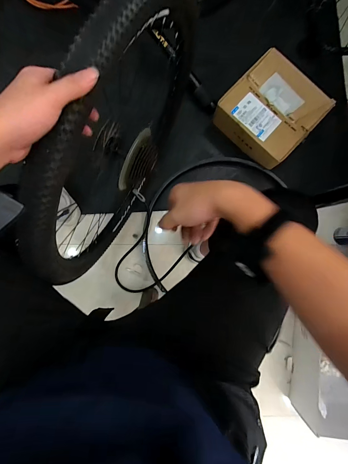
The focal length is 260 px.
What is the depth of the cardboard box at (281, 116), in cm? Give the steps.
Opposite edges: (303, 73), (236, 146)
True size ≈ 32.3 cm
Size in pixels = √((303 − 236)² + (146 − 73)²) = 99 px
Depth = focal length × true size ÷ size in pixels = 260 × 32.3 ÷ 99 = 84.8 cm
